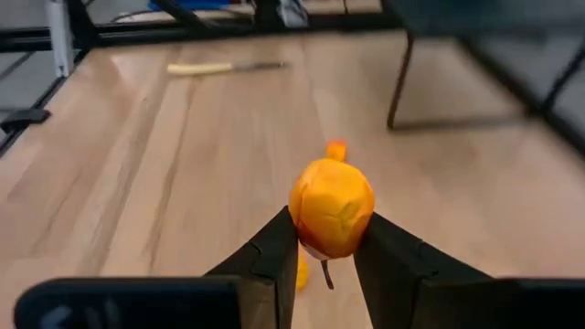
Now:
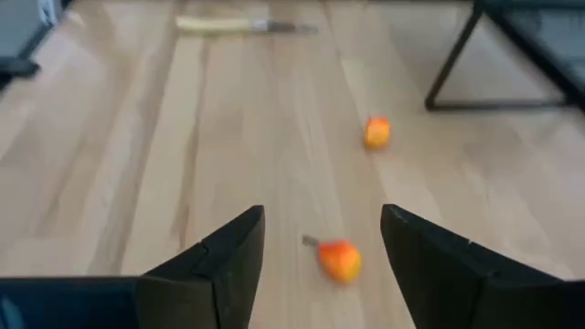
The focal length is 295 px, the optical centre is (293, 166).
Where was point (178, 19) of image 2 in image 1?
[169, 65]
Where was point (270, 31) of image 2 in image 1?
[249, 70]
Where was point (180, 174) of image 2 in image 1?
[158, 198]
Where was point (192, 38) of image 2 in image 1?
[181, 80]
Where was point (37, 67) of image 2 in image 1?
[49, 113]
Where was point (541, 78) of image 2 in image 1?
[504, 94]
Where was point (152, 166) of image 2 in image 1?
[134, 192]
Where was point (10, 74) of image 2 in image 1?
[27, 122]
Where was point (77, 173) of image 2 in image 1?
[71, 200]
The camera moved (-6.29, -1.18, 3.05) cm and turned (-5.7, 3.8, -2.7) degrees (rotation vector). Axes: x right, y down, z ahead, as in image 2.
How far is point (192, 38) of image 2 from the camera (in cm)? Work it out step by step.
In image 1: (181, 80)
Lens distortion: small
Corrected for the turn = (181, 80) rotated by (5.7, -3.8, 2.7) degrees = (159, 38)
Parallax in x = 159 - 192 = -33 px
Pixels from centre = 159 - 293 = -134 px
Depth = (focal length * move right - pixels from centre * move ahead) / parallax = (295 * (-6.29) - (-134) * 3.05) / (-33) = (-1855.55 - (-408.7)) / (-33) = -1446.85 / (-33) = 43.8 cm
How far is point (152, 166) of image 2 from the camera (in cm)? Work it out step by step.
In image 1: (134, 192)
Lens distortion: small
Corrected for the turn = (134, 192) rotated by (5.7, -3.8, 2.7) degrees = (108, 155)
Parallax in x = 108 - 152 = -44 px
Pixels from centre = 108 - 293 = -185 px
Depth = (focal length * move right - pixels from centre * move ahead) / parallax = (295 * (-6.29) - (-185) * 3.05) / (-44) = (-1855.55 - (-564.25)) / (-44) = -1291.3 / (-44) = 29.3 cm
